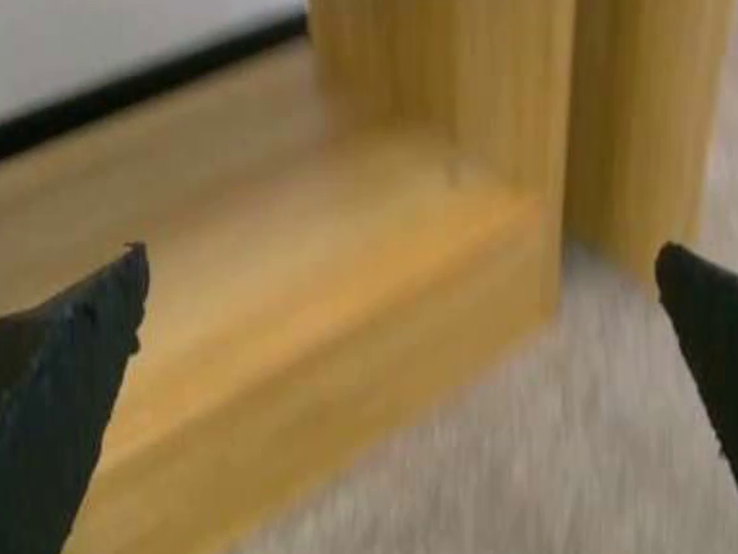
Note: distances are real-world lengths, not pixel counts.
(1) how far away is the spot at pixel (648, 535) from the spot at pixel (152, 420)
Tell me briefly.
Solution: Around 30.0 cm, point to point.
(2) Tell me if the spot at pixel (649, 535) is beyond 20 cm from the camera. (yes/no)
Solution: yes
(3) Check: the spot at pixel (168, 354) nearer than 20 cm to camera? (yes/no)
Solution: no
